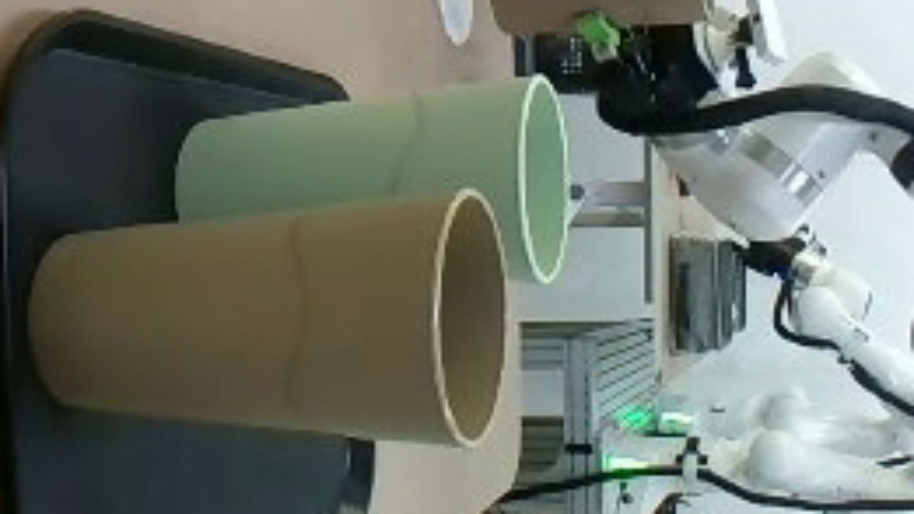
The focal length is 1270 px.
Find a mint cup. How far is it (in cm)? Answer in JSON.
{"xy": [495, 141], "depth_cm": 47.5}
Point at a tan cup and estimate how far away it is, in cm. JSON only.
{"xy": [344, 323], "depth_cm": 38.4}
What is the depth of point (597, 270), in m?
2.247
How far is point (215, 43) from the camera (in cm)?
56.6
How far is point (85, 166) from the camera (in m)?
0.455
